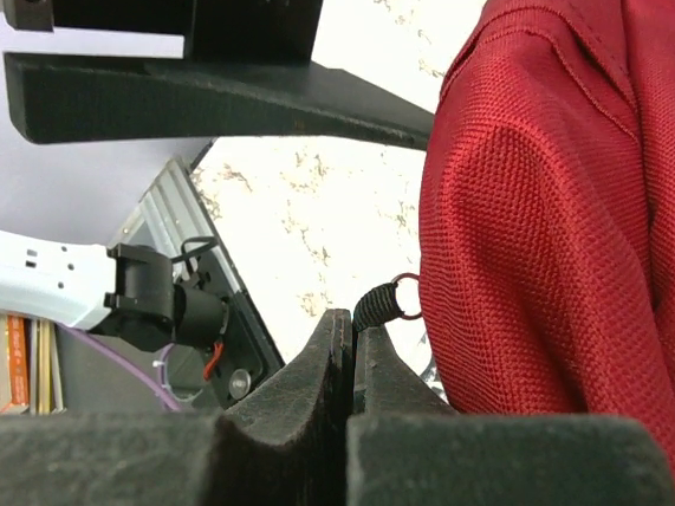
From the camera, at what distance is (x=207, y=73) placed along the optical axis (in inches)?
5.61

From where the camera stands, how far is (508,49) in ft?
0.35

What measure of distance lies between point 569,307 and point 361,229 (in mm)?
414

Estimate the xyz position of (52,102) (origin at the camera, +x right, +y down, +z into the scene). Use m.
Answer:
(-0.070, -0.037, 0.132)

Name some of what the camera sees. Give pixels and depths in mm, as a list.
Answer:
- red fabric (605,264): 82 mm

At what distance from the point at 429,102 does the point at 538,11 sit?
389 mm

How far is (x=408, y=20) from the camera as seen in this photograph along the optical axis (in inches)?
21.19

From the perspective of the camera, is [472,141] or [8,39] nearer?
[472,141]

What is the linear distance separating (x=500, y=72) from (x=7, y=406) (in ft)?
2.53

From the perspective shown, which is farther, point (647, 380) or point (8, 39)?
point (8, 39)

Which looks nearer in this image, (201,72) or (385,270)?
(201,72)

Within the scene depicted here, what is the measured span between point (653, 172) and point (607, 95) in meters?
0.02

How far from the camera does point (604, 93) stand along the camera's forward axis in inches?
4.23

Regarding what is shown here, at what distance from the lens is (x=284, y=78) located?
15.6 centimetres

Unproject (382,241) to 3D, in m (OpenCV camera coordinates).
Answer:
(0.043, -0.010, 0.477)

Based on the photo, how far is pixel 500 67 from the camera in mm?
103

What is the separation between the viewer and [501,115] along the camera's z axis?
96 mm

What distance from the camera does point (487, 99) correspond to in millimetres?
100
